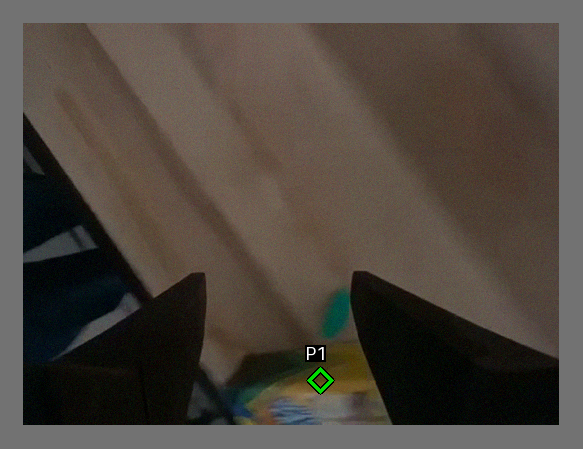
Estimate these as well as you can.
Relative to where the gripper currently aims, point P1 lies 0.024 meters to the right and 0.078 meters down.
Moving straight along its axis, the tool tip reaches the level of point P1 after 0.042 meters.
